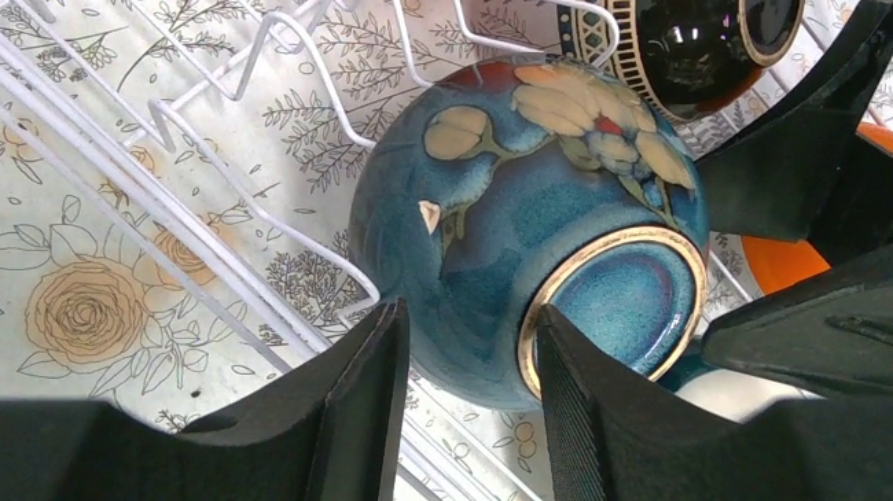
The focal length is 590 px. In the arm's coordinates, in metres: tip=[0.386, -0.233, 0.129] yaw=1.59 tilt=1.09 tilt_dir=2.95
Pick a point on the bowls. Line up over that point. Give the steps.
Bowls: pixel (498, 216)
Where the gripper would land: (465, 310)
Gap right in the image ≈ 0.005 m
Gap up in the image ≈ 0.023 m
Image right, in the arm's axes = (cos(yaw), sin(yaw)) = (cos(1.59), sin(1.59)) = (-0.019, 1.000)
Image up, in the arm's axes = (-sin(yaw), cos(yaw)) = (-1.000, -0.019)
Move = gap right × image right + gap up × image up = 0.005 × (-0.019, 1.000) + 0.023 × (-1.000, -0.019) = (-0.023, 0.005) m
Target = tip + move = (0.386, -0.233) + (-0.023, 0.005) = (0.363, -0.228) m
Distance to move = √((-0.023)² + 0.005²) = 0.024 m
Lined up before the move (within 0.02 m)? 0.024 ≥ 0.02, so no
